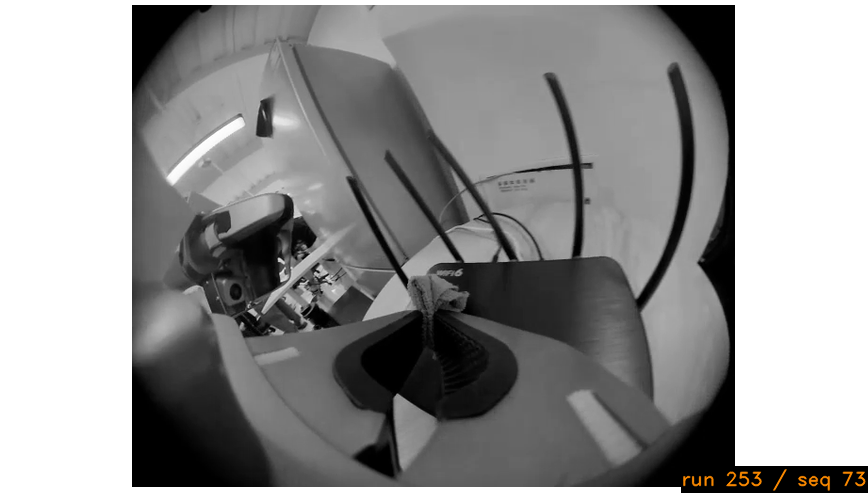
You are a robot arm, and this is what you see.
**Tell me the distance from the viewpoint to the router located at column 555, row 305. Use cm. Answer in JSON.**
{"estimate_cm": 9.6}

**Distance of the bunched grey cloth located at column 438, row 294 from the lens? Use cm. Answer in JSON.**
{"estimate_cm": 10.6}

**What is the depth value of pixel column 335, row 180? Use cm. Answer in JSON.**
{"estimate_cm": 26.9}

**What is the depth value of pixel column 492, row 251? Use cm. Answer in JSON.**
{"estimate_cm": 25.3}

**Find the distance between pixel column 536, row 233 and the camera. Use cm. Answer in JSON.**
{"estimate_cm": 23.5}

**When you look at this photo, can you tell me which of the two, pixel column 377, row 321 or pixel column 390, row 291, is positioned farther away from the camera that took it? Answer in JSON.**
{"estimate": "pixel column 390, row 291"}

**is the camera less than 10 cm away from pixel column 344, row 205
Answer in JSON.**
{"estimate": false}

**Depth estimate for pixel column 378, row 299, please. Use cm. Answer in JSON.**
{"estimate_cm": 27.3}

